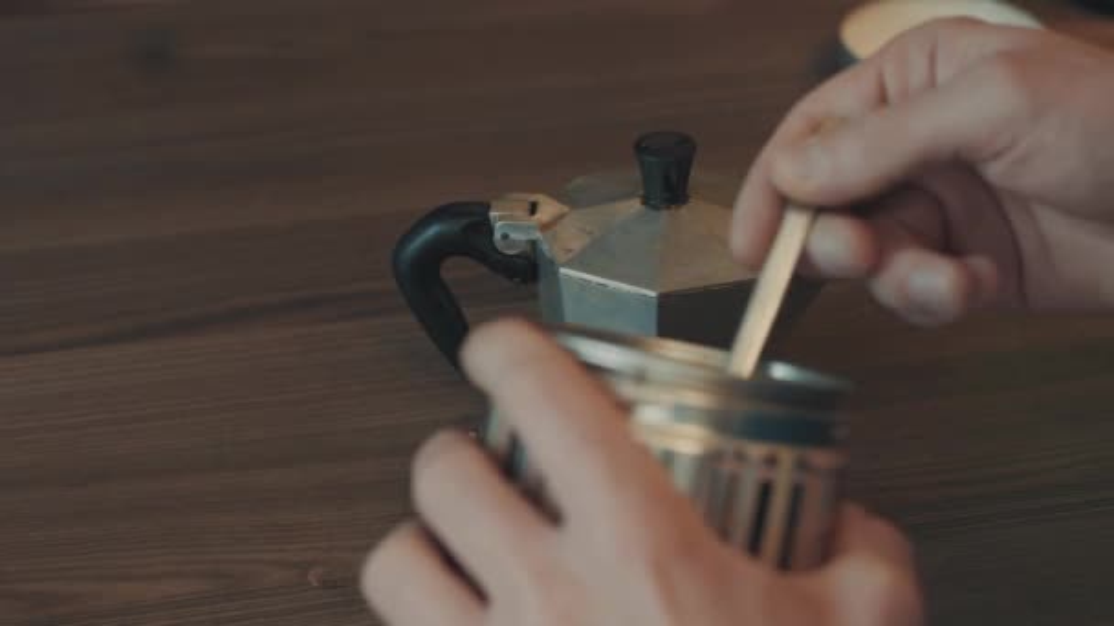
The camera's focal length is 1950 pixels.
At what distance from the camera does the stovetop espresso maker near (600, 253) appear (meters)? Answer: 0.69 m.
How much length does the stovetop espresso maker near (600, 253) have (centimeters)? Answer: 15 cm.
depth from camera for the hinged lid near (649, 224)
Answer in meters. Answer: 0.70 m.
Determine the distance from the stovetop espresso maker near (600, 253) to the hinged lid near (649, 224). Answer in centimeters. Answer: 2 cm.
